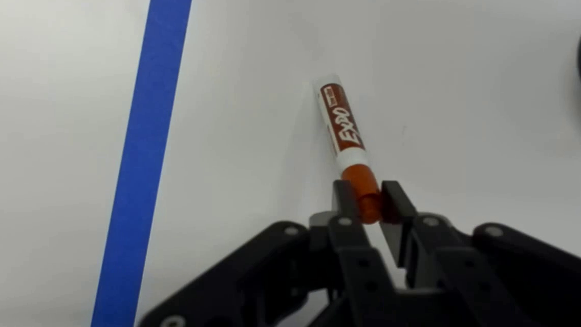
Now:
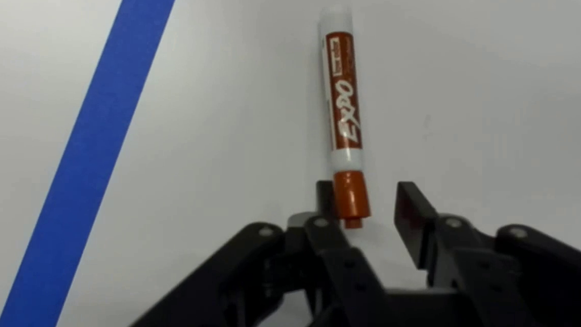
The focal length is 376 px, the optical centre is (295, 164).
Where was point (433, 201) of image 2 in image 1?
[413, 200]
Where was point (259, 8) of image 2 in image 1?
[250, 58]
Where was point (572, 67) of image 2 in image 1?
[526, 61]
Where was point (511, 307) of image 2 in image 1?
on the gripper
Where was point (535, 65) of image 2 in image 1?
[493, 64]
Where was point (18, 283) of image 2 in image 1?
[95, 314]
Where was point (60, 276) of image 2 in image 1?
[126, 304]
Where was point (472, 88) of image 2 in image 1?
[440, 94]
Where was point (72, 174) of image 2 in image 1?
[121, 223]
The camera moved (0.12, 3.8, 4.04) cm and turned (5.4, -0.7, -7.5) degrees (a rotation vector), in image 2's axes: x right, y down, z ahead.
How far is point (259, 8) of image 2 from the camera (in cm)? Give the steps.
In image 1: (250, 58)
Lens distortion: small
Corrected for the turn = (250, 58) rotated by (-5.4, 0.7, 7.5) degrees = (267, 91)
Disparity in y = 91 − 8 = 83 px
Pixels from centre = 91 − 164 = -73 px
Depth = (focal length × move down − pixels from centre × move ahead) / disparity = (376 × 3.8 − (-73) × 4.04) / 83 = (1428.8 − (-294.92)) / 83 = 1723.72 / 83 = 20.8 cm
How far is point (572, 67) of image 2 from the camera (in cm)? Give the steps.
In image 1: (526, 61)
Lens distortion: small
Corrected for the turn = (526, 61) rotated by (-5.4, 0.7, 7.5) degrees = (537, 128)
Disparity in y = 128 − 67 = 61 px
Pixels from centre = 128 − 164 = -36 px
Depth = (focal length × move down − pixels from centre × move ahead) / disparity = (376 × 3.8 − (-36) × 4.04) / 61 = (1428.8 − (-145.44)) / 61 = 1574.24 / 61 = 25.8 cm
